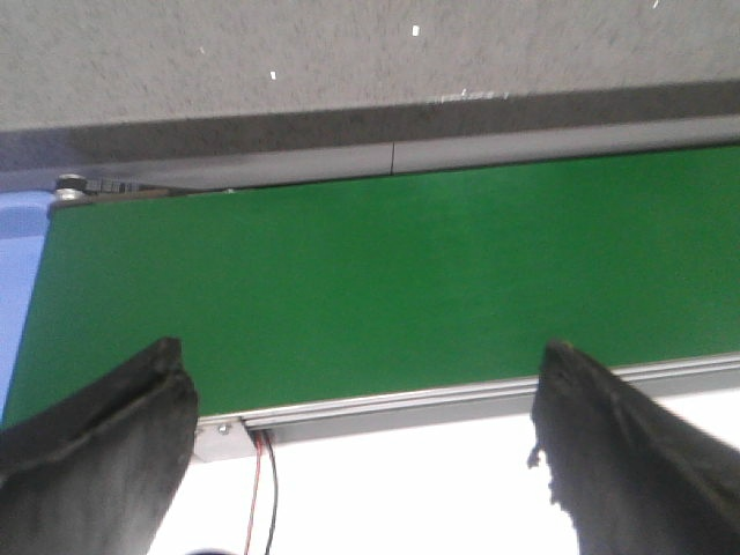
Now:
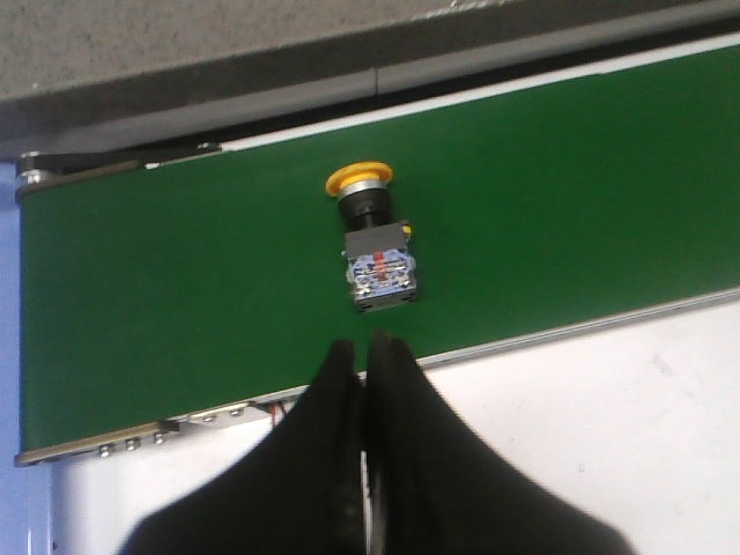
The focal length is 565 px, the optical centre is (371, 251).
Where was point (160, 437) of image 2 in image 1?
hidden
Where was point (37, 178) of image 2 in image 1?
[71, 196]
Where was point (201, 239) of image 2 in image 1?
[212, 263]
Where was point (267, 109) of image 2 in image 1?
[291, 169]
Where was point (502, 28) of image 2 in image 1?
[507, 120]
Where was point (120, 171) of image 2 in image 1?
[149, 199]
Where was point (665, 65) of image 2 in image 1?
[653, 162]
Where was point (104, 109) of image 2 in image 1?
[146, 148]
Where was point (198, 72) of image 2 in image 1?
[235, 124]
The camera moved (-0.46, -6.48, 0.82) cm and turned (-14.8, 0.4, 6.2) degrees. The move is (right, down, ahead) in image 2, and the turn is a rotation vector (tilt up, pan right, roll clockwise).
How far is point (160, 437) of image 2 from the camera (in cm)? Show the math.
Same point in image 1: hidden, so can't triangulate
Depth by eye ≈ 30.6 cm
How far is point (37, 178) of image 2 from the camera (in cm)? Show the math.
Same point in image 1: (71, 196)
Lens distortion: small
Corrected for the turn = (71, 196) rotated by (14.8, -0.4, -6.2) degrees = (37, 77)
Disparity in y = 77 - 178 = -101 px
Pixels from centre = 77 - 251 = -174 px
Depth = (focal length · move down - pixels from centre · move ahead) / disparity = (565 · (-6.48) - (-174) · 0.82) / (-101) = (-3661.2 - (-142.68)) / (-101) = -3518.52 / (-101) = 34.8 cm
